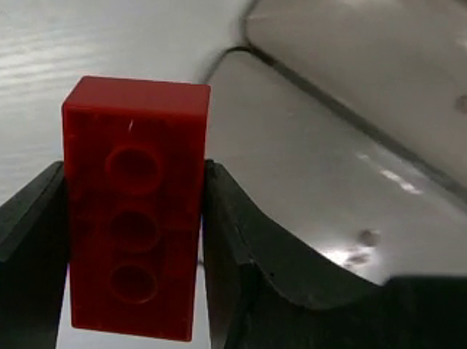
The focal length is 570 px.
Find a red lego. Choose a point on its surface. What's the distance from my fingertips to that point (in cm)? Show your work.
Where the fingertips would meet: at (135, 177), depth ≈ 14.9 cm
Red lego: at (134, 133), depth ≈ 12.7 cm
Forward = object depth - fingertip depth = 12.7 - 14.9 = -2.2 cm
Right of the fingertips ≈ 0.1 cm
Down from the fingertips ≈ -1.3 cm
Straight-line distance = sqrt(forward^2 + right^2 + down^2) = sqrt((-2.2)^2 + 0.1^2 + (-1.3)^2) = 2.6 cm
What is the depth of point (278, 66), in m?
0.269
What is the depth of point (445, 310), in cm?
3.3
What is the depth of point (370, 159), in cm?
27.1
